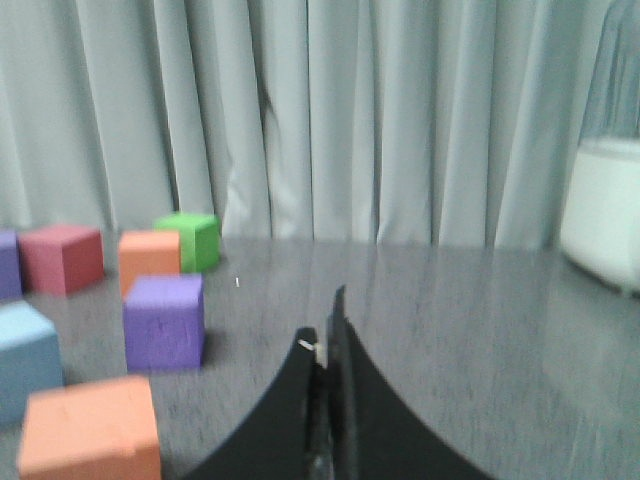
How far does the orange cube at (90,430) sit from the gripper fingertips in centimetres? No need to be exact. Leave out the unit.
19
